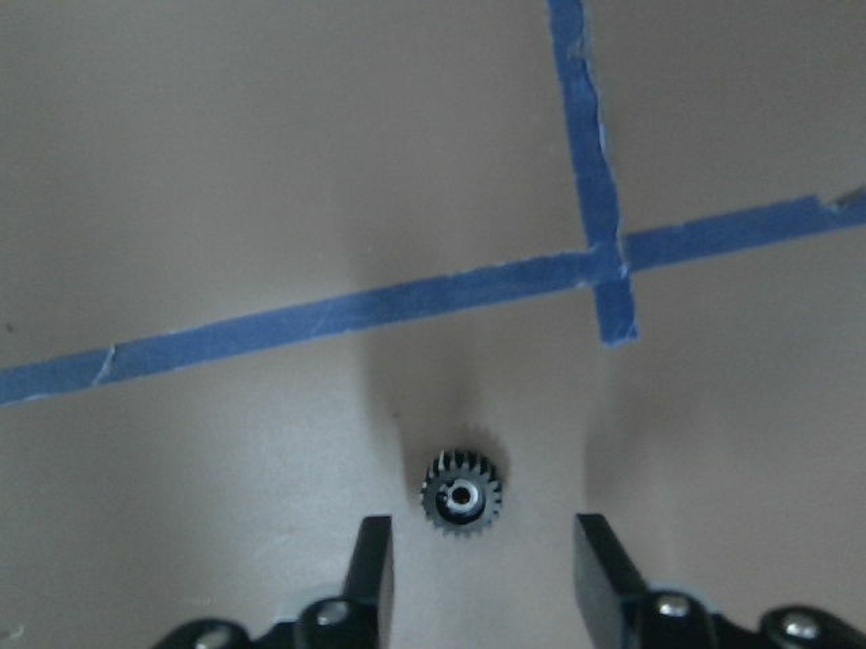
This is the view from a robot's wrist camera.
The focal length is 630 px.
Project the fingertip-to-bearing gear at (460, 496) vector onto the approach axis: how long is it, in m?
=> 0.010 m
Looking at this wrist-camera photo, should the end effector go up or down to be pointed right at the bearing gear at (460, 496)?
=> up
